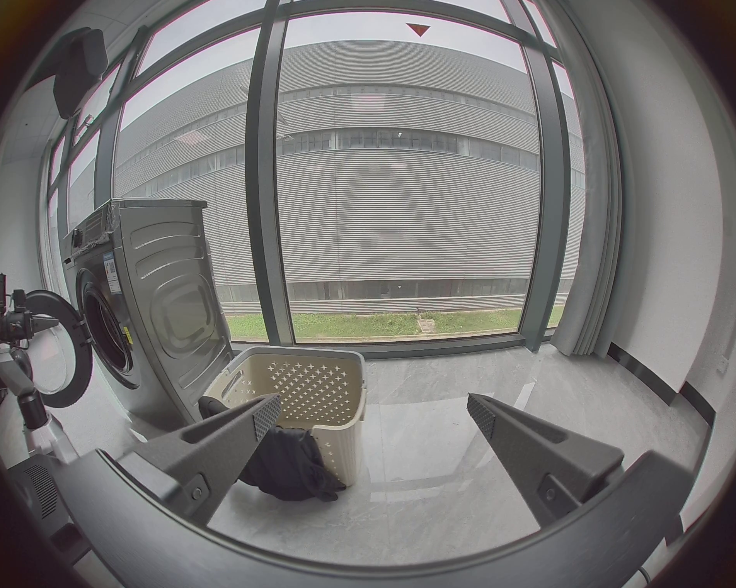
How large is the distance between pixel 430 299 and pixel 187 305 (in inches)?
42.29

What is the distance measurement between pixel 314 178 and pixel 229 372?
845mm

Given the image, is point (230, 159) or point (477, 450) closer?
point (477, 450)

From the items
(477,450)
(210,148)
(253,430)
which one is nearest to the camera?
(253,430)

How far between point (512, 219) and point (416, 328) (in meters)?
0.815

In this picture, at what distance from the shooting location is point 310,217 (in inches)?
35.15

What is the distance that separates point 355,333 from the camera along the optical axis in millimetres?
1100

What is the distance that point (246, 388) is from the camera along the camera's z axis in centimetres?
52.3

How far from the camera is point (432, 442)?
58.4 cm

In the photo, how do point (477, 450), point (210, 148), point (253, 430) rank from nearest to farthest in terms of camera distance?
point (253, 430), point (477, 450), point (210, 148)

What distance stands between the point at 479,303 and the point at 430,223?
0.545 m

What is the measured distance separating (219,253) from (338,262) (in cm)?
65.3

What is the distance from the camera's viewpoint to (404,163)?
2.684 feet

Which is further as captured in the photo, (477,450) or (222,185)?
(222,185)

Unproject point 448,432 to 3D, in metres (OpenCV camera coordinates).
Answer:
(0.297, 0.510, 0.615)

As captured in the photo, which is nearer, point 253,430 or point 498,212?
point 253,430

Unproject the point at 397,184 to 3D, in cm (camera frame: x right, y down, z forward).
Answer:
(13.4, -50.7, 85.2)

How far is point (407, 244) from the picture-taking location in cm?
94.9

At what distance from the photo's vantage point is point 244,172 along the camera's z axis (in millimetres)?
784

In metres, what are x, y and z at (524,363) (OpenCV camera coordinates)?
(0.884, 0.394, 0.921)

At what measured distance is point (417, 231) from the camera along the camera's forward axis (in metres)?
0.928

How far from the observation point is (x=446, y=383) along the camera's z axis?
861mm

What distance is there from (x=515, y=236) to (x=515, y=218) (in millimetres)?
103
